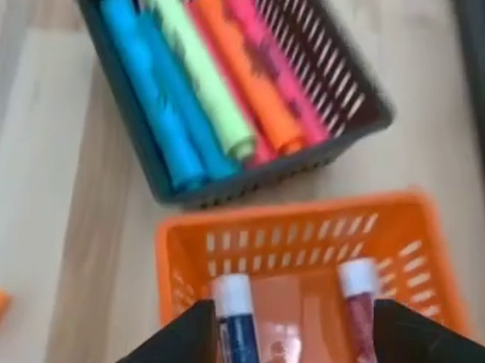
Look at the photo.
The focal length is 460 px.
Please estimate how far the black basket @ 354,85 lies ahead of the gripper tips along its pointing axis. Report lengths in mm. Answer in a sentence. -> Measured along the approach axis, the fingertips are short of the black basket @ 354,85 by 134mm.
If the gripper moves 200mm in the direction it points, is it still short of the orange basket @ 308,248, or not? -> Nope
What is the lateral distance, with direction, from the gripper tips to the orange basket @ 308,248? Report lengths in mm. Answer in a sentence. -> The left-right offset of the orange basket @ 308,248 with respect to the end effector is 16mm right.
In this picture, the black basket @ 354,85 is left of the gripper or right? Answer in a sentence. -> The black basket @ 354,85 lies to the gripper's right.
